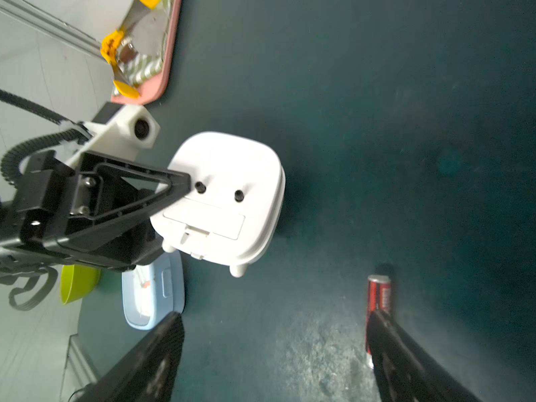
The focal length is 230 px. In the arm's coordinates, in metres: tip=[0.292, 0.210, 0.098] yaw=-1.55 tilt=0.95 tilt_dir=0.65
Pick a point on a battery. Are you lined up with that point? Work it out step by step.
Battery: pixel (379, 283)
Going straight down, the gripper lands at: (347, 300)
Offset right in the picture: about 0.024 m
Offset up in the picture: about 0.012 m
Picture right, in the arm's axes = (cos(yaw), sin(yaw)) = (cos(-1.55), sin(-1.55)) = (0.021, -1.000)
Picture up, in the arm's axes = (-sin(yaw), cos(yaw)) = (1.000, 0.021)
Move = offset right * picture right + offset up * picture up = 0.024 * (0.021, -1.000) + 0.012 * (1.000, 0.021) = (0.013, -0.024) m
Goal = tip + move = (0.292, 0.210) + (0.013, -0.024) = (0.305, 0.186) m
Length of the move = sqrt(0.013^2 + (-0.024)^2) = 0.027 m
Lined up (within 0.02 m)? 0.027 >= 0.02, so no
